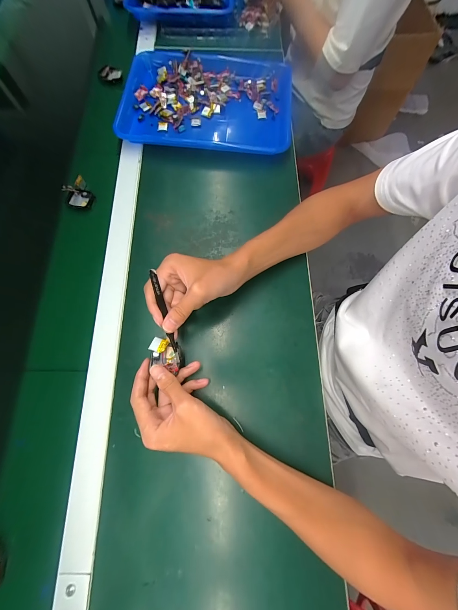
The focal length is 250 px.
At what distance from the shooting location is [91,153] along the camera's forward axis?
677mm

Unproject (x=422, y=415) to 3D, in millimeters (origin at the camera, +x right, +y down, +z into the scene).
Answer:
(205, 117, 261)

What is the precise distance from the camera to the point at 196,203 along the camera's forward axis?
450mm

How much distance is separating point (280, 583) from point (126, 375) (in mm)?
317

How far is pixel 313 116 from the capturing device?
0.748 metres

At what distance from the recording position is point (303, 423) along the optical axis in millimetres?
335

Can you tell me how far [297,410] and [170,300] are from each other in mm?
230

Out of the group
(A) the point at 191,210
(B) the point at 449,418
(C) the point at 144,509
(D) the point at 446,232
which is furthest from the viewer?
(A) the point at 191,210

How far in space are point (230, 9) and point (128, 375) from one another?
33.66 inches

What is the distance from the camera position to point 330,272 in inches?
46.95

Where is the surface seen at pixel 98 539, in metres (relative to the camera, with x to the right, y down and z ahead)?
(-0.159, 0.286, 0.300)

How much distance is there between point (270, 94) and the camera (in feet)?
1.714

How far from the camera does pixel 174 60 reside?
527mm

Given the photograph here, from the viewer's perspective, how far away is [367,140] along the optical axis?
54.69 inches

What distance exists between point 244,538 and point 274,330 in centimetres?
26.5

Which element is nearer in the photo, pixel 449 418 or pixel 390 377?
pixel 449 418

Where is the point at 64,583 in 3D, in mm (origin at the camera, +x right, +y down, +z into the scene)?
(-191, 324, 287)

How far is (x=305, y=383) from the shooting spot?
1.157ft

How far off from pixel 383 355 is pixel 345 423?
18.1 cm

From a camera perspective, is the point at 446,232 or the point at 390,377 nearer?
the point at 446,232

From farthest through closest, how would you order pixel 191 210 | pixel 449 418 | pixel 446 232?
pixel 191 210 → pixel 446 232 → pixel 449 418

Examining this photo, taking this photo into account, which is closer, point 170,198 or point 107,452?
point 107,452

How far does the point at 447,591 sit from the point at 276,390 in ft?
0.732
